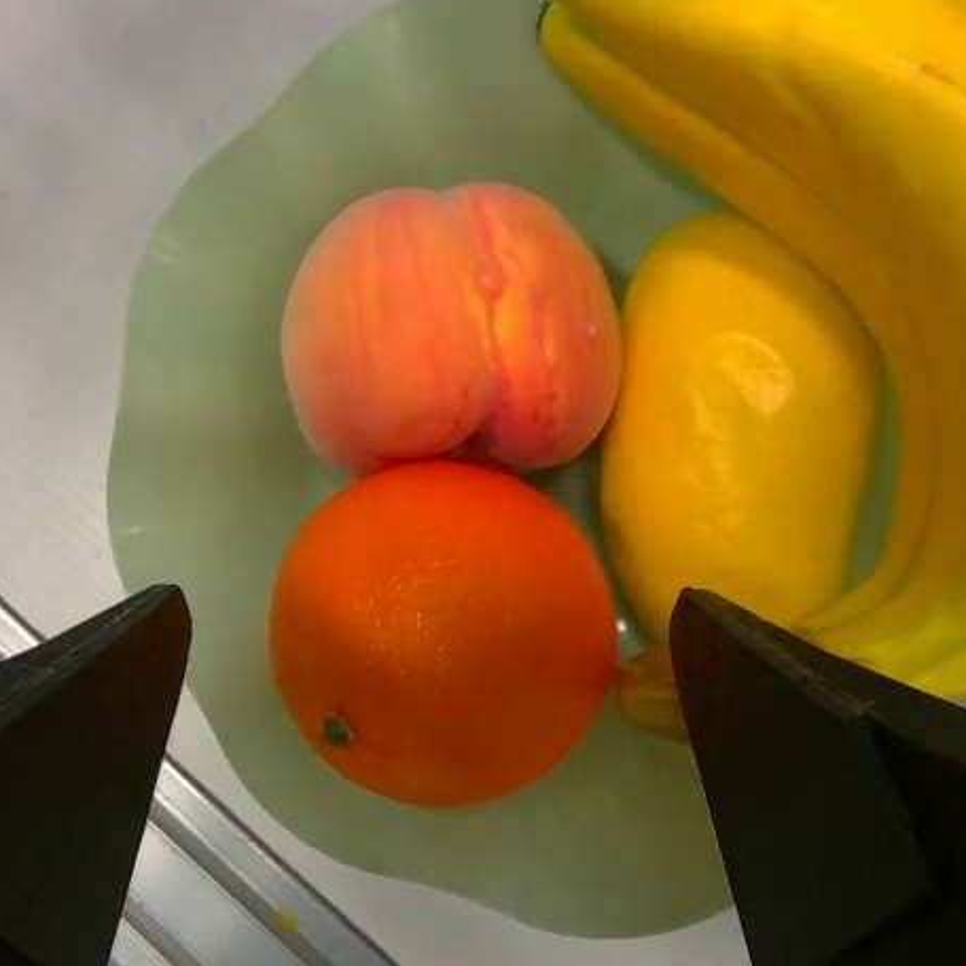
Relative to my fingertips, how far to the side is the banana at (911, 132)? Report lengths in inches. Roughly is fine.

3 inches to the right or so.

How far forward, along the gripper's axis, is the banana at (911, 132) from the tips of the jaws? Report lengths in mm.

Around 47 millimetres forward.

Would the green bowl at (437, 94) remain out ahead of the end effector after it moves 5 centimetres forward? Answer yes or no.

yes

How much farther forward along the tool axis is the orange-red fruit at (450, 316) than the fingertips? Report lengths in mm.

57 millimetres forward.

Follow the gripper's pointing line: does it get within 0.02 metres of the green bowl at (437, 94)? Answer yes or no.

no

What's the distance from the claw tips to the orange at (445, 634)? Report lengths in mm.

I'd put it at 12 millimetres.

